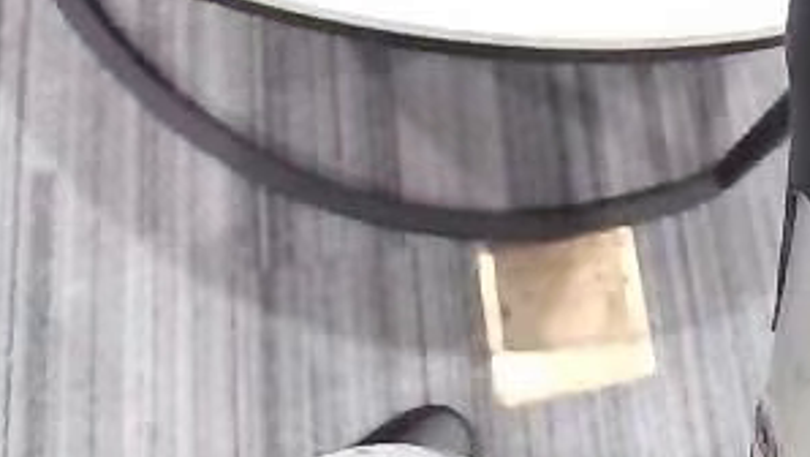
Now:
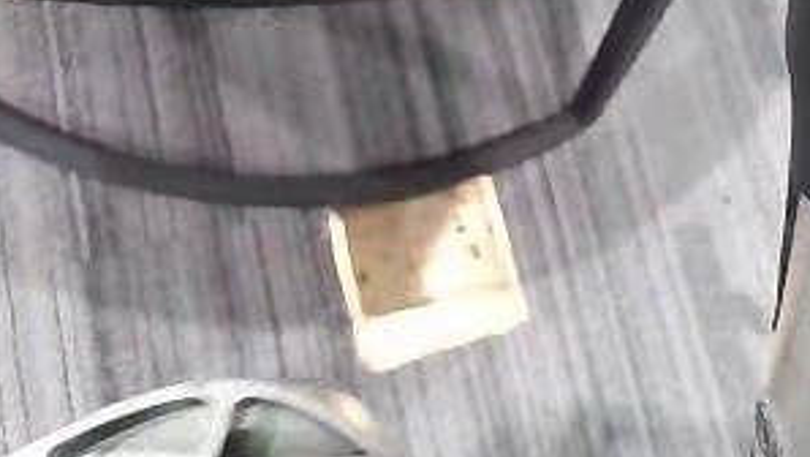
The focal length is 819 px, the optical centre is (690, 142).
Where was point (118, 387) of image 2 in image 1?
[278, 394]
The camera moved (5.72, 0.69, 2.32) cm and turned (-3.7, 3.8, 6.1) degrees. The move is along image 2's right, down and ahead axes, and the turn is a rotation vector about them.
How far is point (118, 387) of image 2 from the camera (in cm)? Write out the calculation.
In image 1: (278, 394)
Lens distortion: small
Corrected for the turn = (278, 394) rotated by (3.7, -3.8, -6.1) degrees = (244, 391)
Disparity in x = 244 - 118 = 126 px
Pixels from centre = 244 - 690 = -446 px
Depth = (focal length × move right - pixels from centre × move ahead) / disparity = (819 × 5.72 - (-446) × 2.32) / 126 = (4684.68 - (-1034.72)) / 126 = 5719.4 / 126 = 45.4 cm
